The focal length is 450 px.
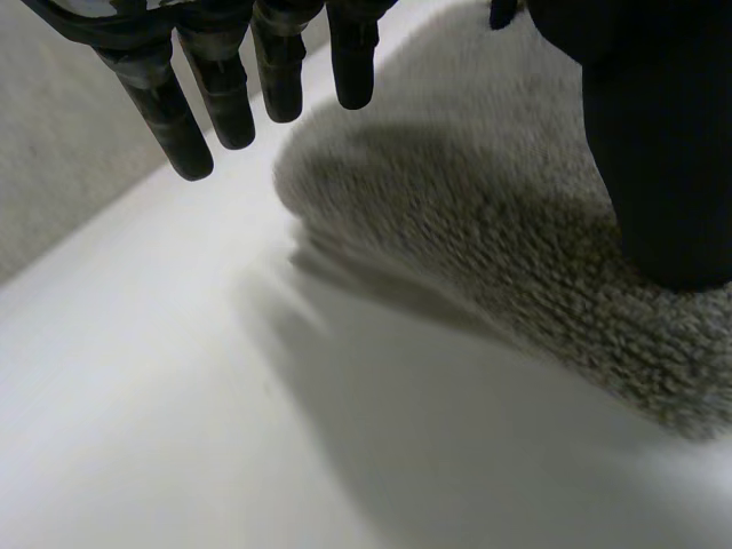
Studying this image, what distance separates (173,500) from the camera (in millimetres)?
172

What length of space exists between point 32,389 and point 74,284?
14.5 cm

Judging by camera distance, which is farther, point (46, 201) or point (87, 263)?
point (46, 201)

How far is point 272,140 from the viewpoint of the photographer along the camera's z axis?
433 millimetres

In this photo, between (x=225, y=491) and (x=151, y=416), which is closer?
(x=225, y=491)

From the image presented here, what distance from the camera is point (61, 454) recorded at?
0.224 metres

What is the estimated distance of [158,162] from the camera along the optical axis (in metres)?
0.606

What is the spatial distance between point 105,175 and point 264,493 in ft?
1.828

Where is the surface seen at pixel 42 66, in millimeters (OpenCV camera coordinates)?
(-371, -242, 510)

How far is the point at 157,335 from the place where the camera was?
0.264m

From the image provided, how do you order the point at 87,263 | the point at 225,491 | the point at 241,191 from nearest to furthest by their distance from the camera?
the point at 225,491 < the point at 241,191 < the point at 87,263

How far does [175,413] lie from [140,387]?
4.2 centimetres

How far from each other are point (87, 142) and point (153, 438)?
499 millimetres

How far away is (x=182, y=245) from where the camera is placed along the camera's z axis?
0.348 metres

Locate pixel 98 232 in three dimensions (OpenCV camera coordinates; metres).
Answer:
(-0.306, -0.052, 0.508)

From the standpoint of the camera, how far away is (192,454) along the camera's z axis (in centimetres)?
18.4

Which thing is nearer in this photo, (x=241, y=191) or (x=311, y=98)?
(x=241, y=191)

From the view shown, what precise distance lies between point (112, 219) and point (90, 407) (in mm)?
349

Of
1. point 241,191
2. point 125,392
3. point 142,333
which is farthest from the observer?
point 241,191

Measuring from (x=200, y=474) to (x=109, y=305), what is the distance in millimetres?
209

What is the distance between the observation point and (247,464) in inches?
6.70

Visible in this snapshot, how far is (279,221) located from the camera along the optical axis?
0.974ft

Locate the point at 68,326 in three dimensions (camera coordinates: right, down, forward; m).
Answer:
(-0.230, 0.037, 0.342)
